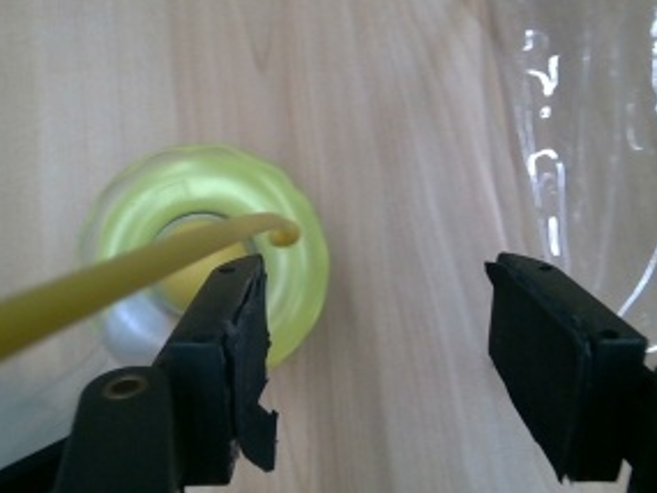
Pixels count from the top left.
### Determine whether the point at (x=556, y=70) is positioned at a distance of less than 590 mm from the camera.
yes

### Depth of the point at (x=602, y=167) from the viewer? Use a full sentence.
The point at (x=602, y=167) sits 259 mm from the camera.

### Of the point @ (x=296, y=266) and the point at (x=372, y=397), which lies nearer to the camera? Use a full sentence.
Between the point @ (x=296, y=266) and the point at (x=372, y=397), the lens is nearest to the point @ (x=296, y=266).

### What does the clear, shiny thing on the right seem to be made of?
It seems to be made of transparent plastic.

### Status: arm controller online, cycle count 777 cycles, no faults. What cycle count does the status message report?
777 cycles

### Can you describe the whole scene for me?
A gripper's two black jaws are open above a light wood-grain surface. On the left is a round, yellow-green item with a yellow stick-like object passing over it. Something clear and shiny, like plastic, is at the right edge.

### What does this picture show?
It shows a close view of open black gripper jaws over a wood-grain surface, with a round yellow-green item and a yellow stick-like object on the left.

